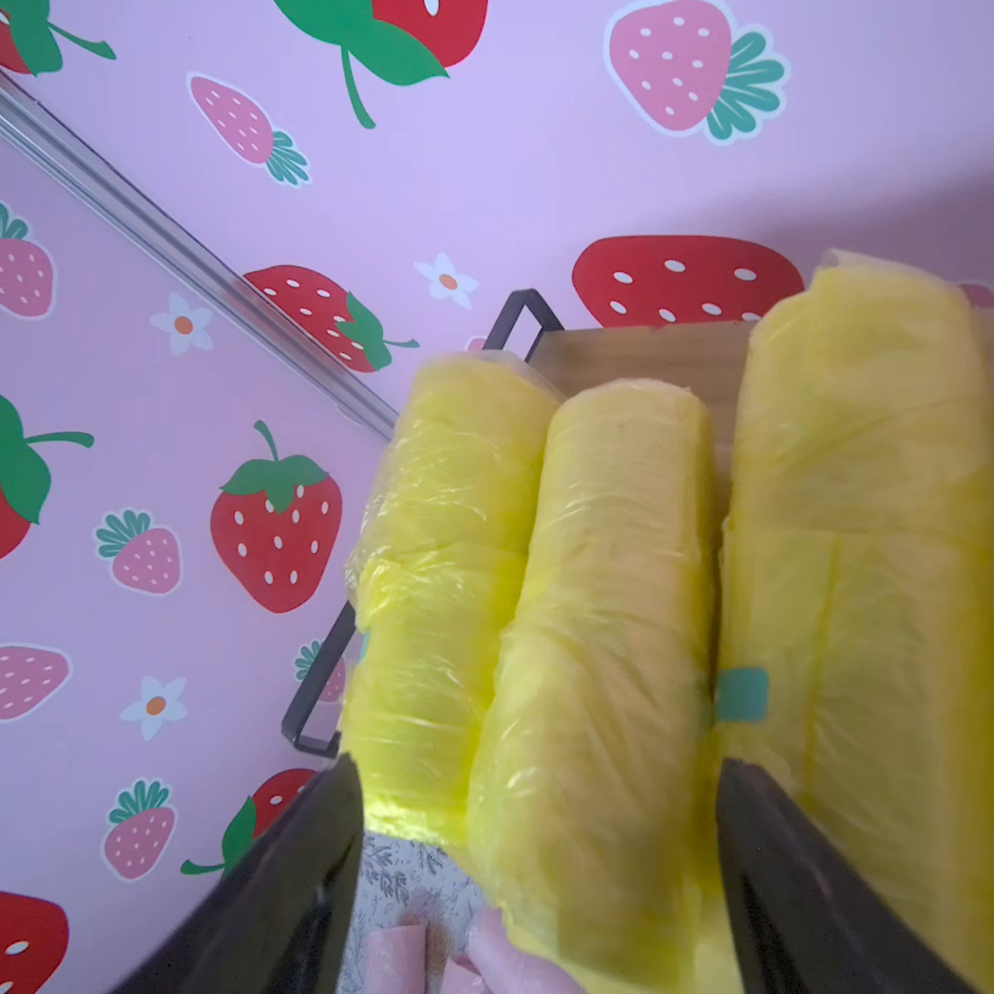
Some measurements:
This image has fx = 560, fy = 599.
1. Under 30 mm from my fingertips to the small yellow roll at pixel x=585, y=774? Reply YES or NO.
YES.
